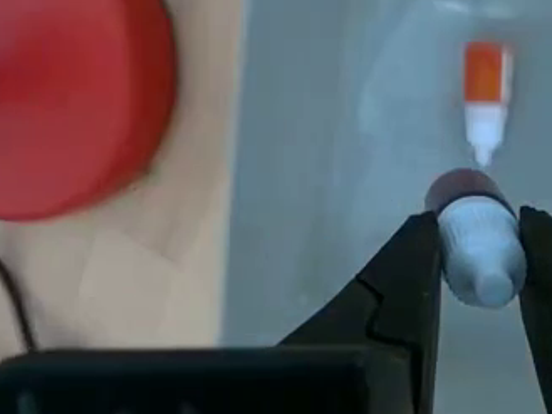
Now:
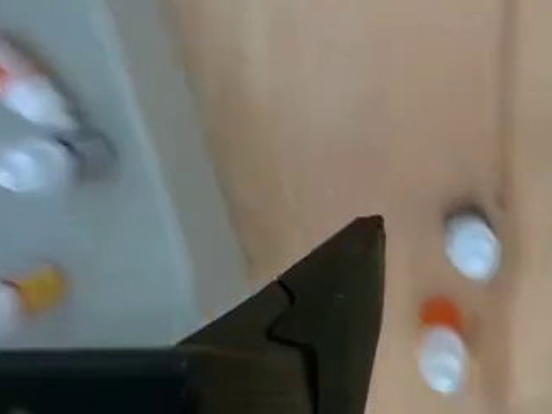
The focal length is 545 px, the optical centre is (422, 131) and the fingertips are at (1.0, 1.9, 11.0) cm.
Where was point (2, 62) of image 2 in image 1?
[503, 84]
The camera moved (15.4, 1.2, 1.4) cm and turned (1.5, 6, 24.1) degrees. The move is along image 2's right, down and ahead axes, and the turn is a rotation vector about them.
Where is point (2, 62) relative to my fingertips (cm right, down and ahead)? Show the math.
In image 1: (503, 84)
Lens distortion: small
With the camera's turn undone = (503, 84) rotated by (-1.5, -6, -24.1) degrees = (424, 81)
Disparity in x = 424 - 2 = 422 px
Pixels from centre = 424 - 422 = 2 px
Depth = (focal length · move right - pixels from centre · move ahead) / disparity = (545 · 15.4 - 2 · 1.4) / 422 = (8393 - 2.8) / 422 = 8390.2 / 422 = 19.9 cm
Right of the camera ≈ -15.6 cm
Down from the camera ≈ -2.6 cm
Offset = (right, down, depth) - fingertips = (-15.6, -2.6, 19.9) - (1.0, 1.9, 11.0) = (-16.6, -4.5, 8.9) cm
Would the fingertips close on that exact spot? no
